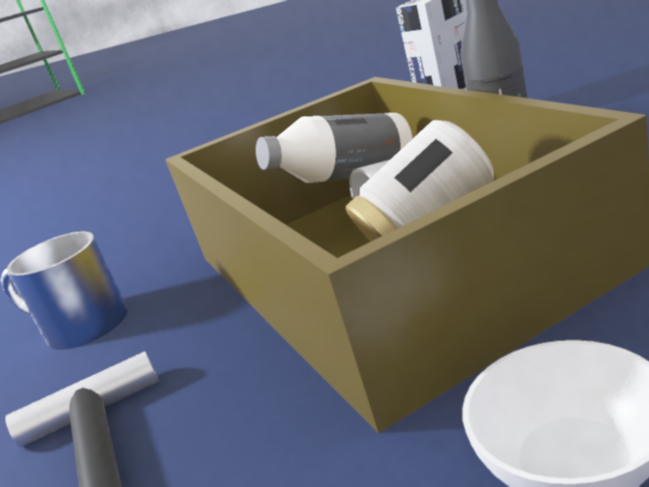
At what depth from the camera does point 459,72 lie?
0.83 m

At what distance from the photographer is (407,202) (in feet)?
1.67

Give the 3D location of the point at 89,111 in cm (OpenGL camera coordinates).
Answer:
(-63.1, 35.4, -186.0)

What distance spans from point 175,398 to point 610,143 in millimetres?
373

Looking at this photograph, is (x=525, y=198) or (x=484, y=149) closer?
(x=525, y=198)

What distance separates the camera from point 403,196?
1.669 ft

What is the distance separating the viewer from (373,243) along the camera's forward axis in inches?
15.88

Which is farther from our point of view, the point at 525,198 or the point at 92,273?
the point at 92,273

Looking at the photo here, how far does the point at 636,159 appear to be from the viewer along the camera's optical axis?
47.1 centimetres

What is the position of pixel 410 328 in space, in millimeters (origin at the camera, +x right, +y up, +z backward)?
(54, -53, -421)

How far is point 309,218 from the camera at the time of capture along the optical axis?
77.2cm

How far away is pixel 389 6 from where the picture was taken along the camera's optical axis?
2154 mm

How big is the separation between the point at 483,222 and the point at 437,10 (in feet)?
1.48

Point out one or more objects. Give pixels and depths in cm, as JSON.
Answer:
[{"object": "hammer", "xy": [85, 417], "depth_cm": 49.9}, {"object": "mug", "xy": [66, 290], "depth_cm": 63.4}, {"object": "jar", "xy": [420, 180], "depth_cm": 51.0}, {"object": "bowl", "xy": [571, 416], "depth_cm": 39.1}]

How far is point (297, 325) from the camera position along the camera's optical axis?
1.648ft

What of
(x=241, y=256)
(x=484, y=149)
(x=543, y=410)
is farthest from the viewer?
(x=484, y=149)

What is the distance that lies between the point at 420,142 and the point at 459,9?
1.217ft

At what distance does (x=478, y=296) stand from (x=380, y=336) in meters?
0.08
